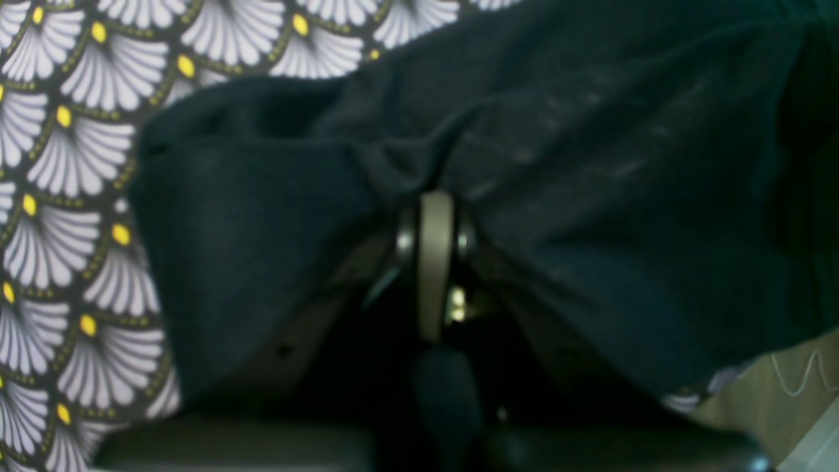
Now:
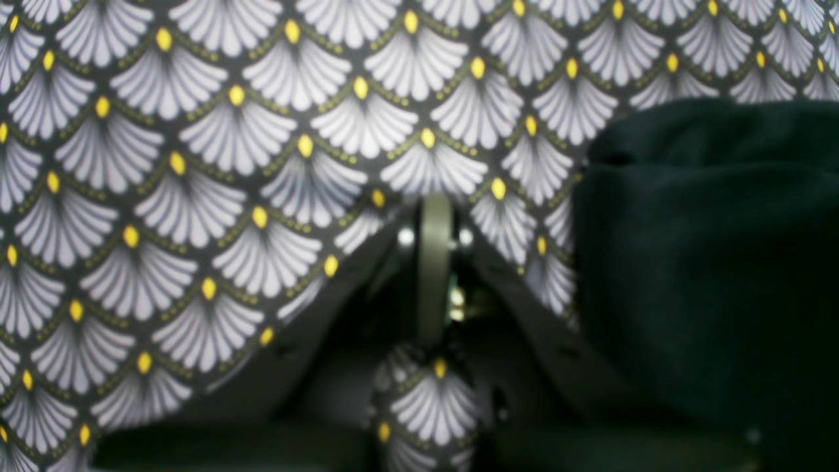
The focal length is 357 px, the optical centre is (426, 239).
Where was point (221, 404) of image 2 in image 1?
on the gripper
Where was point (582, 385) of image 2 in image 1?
on the gripper
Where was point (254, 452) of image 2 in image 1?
on the gripper
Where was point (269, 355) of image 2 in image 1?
on the gripper
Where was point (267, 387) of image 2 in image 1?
on the gripper
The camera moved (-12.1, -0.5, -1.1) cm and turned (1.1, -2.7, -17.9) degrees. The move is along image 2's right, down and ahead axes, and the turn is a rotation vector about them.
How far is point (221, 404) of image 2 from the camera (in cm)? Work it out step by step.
In image 1: it moves with the camera, so can't triangulate
Estimated depth ≈ 5.3 cm
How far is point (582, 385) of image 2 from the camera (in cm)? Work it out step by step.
In image 1: it moves with the camera, so can't triangulate
Estimated depth ≈ 6.0 cm
